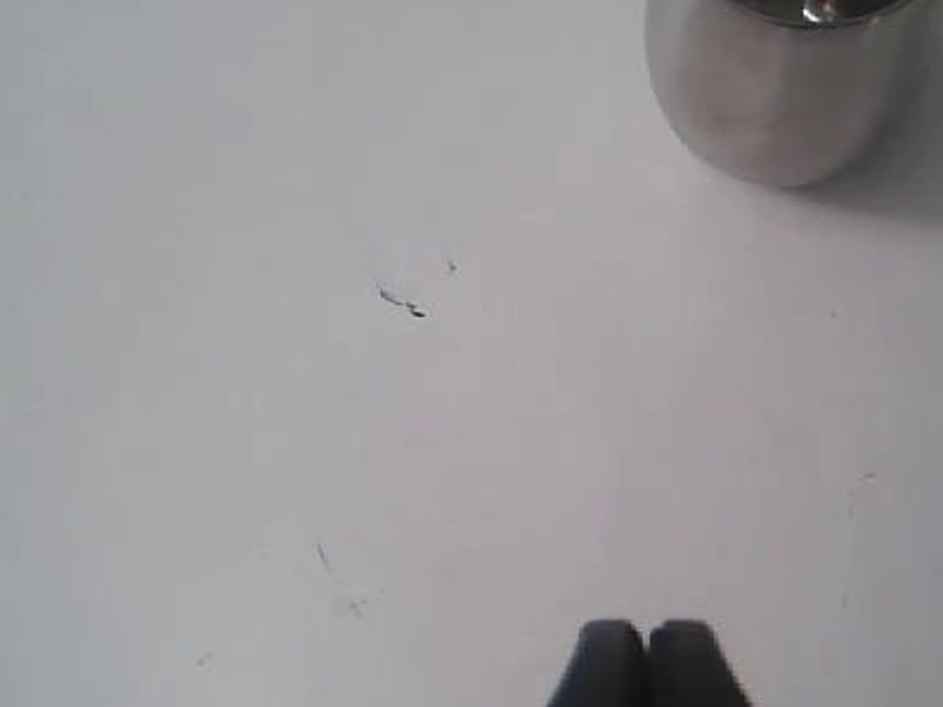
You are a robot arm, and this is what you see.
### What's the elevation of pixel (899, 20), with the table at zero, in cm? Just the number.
7.2

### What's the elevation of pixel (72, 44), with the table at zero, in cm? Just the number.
0.0

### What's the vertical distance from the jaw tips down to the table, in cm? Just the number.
15.0

